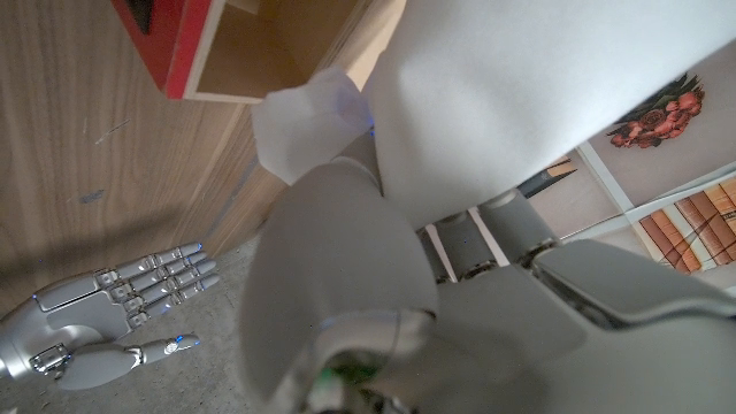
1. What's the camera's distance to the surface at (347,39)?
About 15.9 centimeters
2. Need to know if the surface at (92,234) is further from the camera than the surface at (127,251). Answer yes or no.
No
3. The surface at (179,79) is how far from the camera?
About 13.1 centimeters
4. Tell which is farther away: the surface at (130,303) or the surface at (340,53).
The surface at (130,303)
